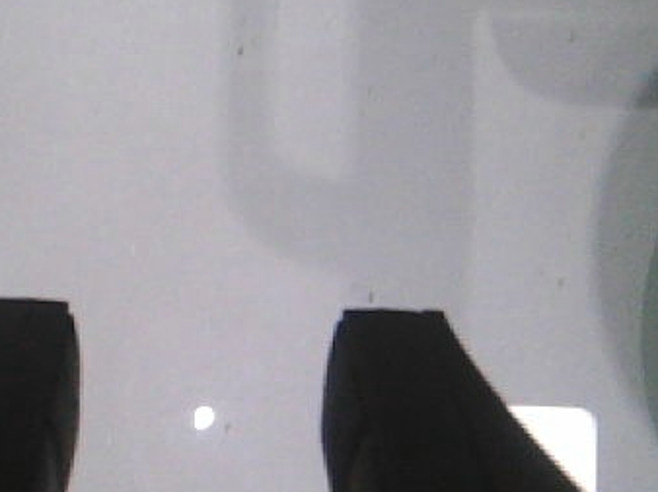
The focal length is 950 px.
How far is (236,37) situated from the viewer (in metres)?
0.303

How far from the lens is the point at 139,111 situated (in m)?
0.297

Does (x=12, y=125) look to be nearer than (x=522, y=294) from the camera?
Yes

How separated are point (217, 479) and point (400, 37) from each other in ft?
0.505

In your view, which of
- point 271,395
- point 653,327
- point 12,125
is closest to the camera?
point 12,125

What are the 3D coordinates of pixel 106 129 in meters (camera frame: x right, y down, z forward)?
(-0.070, -0.037, 0.296)

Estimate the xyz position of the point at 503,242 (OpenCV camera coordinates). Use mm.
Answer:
(57, -2, 325)

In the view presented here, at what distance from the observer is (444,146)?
0.320 meters

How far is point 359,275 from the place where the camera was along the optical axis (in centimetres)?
31.5

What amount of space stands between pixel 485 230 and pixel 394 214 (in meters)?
0.031

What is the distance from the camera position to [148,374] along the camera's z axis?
302 mm

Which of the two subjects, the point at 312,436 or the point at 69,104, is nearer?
the point at 69,104

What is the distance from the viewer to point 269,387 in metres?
0.311

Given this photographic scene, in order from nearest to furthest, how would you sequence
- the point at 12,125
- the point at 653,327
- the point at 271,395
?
the point at 12,125
the point at 271,395
the point at 653,327

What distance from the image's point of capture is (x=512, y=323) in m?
0.326

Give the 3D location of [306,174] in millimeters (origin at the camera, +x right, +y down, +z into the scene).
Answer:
(-7, -23, 311)

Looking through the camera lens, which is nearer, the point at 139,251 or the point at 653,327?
the point at 139,251

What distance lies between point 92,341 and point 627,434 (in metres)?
0.177

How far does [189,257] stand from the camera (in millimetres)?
304

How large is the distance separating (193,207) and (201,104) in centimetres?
3.3

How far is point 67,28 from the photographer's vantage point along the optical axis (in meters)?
0.291

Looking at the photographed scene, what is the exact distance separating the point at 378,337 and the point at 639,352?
0.244m
